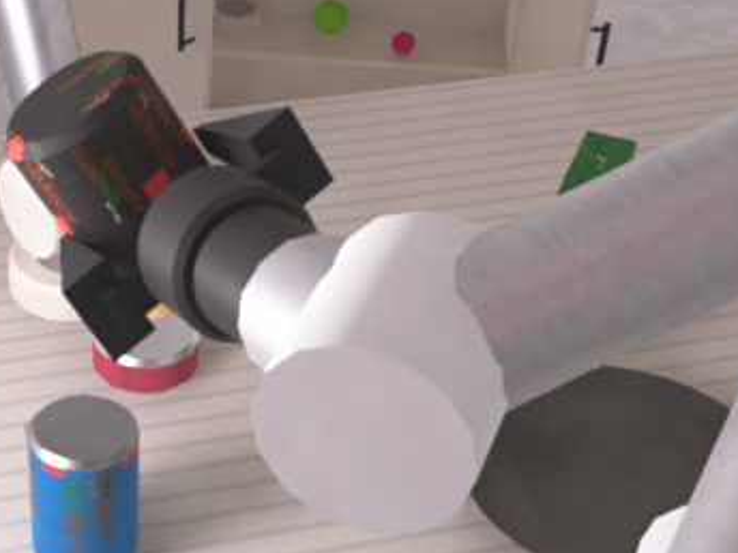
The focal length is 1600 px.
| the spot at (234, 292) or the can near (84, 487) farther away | The can near (84, 487). |
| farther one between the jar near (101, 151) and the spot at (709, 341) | The spot at (709, 341). |
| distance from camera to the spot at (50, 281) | 1285 mm. |
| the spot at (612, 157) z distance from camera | 1258 mm. |
